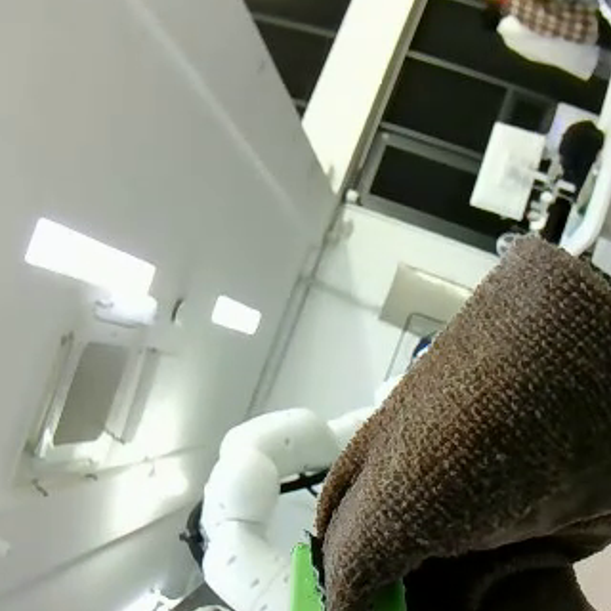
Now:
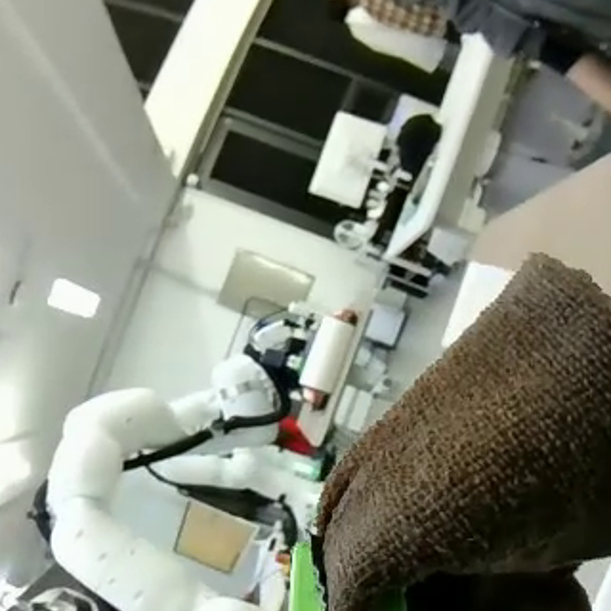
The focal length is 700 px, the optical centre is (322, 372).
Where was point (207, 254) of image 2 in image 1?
[368, 270]
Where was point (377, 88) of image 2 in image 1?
[533, 98]
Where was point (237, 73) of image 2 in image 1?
[392, 87]
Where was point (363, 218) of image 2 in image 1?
[526, 230]
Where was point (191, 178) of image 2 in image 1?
[351, 194]
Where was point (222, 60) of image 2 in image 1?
[376, 74]
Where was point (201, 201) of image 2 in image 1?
[361, 217]
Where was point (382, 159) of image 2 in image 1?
[543, 170]
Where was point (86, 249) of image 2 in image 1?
[247, 266]
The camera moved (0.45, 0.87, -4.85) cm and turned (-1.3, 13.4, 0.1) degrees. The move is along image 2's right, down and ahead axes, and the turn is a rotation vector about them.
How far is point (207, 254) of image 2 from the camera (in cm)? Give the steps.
In image 1: (368, 270)
Lens distortion: small
Corrected for the turn = (368, 270) rotated by (1.3, -13.4, -0.1) degrees = (203, 252)
Shift in x = 203 - 207 = -4 px, too small to triangulate
Estimated depth ≈ 602.8 cm
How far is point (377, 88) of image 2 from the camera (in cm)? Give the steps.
In image 1: (533, 98)
Lens distortion: too large to triangulate
Estimated depth ≈ 610.9 cm
